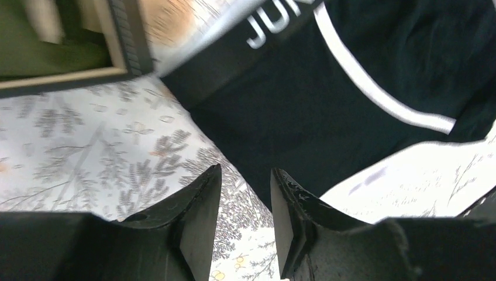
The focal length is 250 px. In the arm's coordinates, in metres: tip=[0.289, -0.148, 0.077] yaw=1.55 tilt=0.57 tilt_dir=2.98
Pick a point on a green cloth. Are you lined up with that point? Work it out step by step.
Green cloth: pixel (33, 58)
Where the gripper would land: (239, 142)
Offset right in the picture ≈ -0.108 m
Offset up in the picture ≈ 0.065 m
Picture right, in the arm's axes = (cos(yaw), sin(yaw)) = (cos(1.55), sin(1.55)) = (0.021, 1.000)
Picture up, in the arm's axes = (-sin(yaw), cos(yaw)) = (-1.000, 0.021)
Move = offset right × picture right + offset up × picture up = -0.108 × (0.021, 1.000) + 0.065 × (-1.000, 0.021) = (-0.067, -0.107) m
New position = tip + move = (0.289, -0.148) + (-0.067, -0.107) = (0.222, -0.255) m
Length of the move = √((-0.067)² + (-0.107)²) = 0.126 m
Lined up (within 0.02 m)? 0.126 ≥ 0.02, so no
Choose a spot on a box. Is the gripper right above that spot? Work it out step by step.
Box: pixel (109, 17)
Where the gripper would land: (239, 142)
Offset right in the picture ≈ -0.071 m
Offset up in the picture ≈ 0.086 m
Picture right, in the arm's axes = (cos(yaw), sin(yaw)) = (cos(1.55), sin(1.55)) = (0.021, 1.000)
Picture up, in the arm's axes = (-sin(yaw), cos(yaw)) = (-1.000, 0.021)
Move = offset right × picture right + offset up × picture up = -0.071 × (0.021, 1.000) + 0.086 × (-1.000, 0.021) = (-0.087, -0.069) m
New position = tip + move = (0.289, -0.148) + (-0.087, -0.069) = (0.202, -0.217) m
Length of the move = √((-0.087)² + (-0.069)²) = 0.111 m
Lined up (within 0.02 m)? 0.111 ≥ 0.02, so no
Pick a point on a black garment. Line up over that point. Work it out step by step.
Black garment: pixel (292, 119)
Where the gripper would land: (239, 142)
Offset right in the picture ≈ 0.042 m
Offset up in the picture ≈ 0.019 m
Picture right, in the arm's axes = (cos(yaw), sin(yaw)) = (cos(1.55), sin(1.55)) = (0.021, 1.000)
Picture up, in the arm's axes = (-sin(yaw), cos(yaw)) = (-1.000, 0.021)
Move = offset right × picture right + offset up × picture up = 0.042 × (0.021, 1.000) + 0.019 × (-1.000, 0.021) = (-0.018, 0.042) m
New position = tip + move = (0.289, -0.148) + (-0.018, 0.042) = (0.271, -0.106) m
Length of the move = √((-0.018)² + 0.042²) = 0.046 m
Lined up before moving (within 0.02 m)? 0.046 ≥ 0.02, so no
